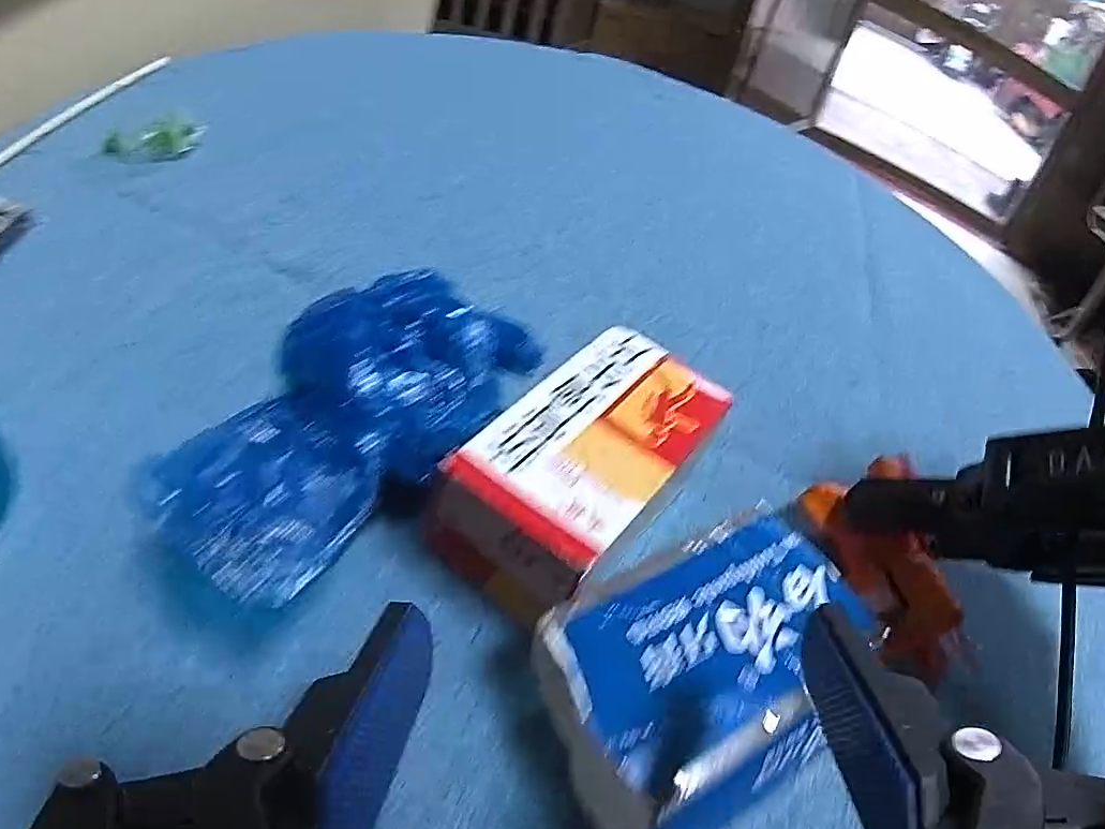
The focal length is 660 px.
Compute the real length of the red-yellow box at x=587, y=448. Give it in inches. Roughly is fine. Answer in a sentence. The real-world length of the red-yellow box at x=587, y=448 comes to approximately 4 in.
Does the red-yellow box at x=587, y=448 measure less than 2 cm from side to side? No.
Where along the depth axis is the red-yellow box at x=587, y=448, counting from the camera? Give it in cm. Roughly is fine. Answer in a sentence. In this image, the depth of the red-yellow box at x=587, y=448 is roughly 18 cm.
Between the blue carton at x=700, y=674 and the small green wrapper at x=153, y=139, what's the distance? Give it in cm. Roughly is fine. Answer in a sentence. The vector from the blue carton at x=700, y=674 to the small green wrapper at x=153, y=139 has a length of 45 cm.
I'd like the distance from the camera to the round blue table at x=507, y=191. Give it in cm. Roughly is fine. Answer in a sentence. The estimated depth of the round blue table at x=507, y=191 from the camera is 36 cm.
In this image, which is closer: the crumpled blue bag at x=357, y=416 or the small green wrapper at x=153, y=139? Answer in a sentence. Looking at the crumpled blue bag at x=357, y=416 and the small green wrapper at x=153, y=139, what sits nearer the lens is the crumpled blue bag.
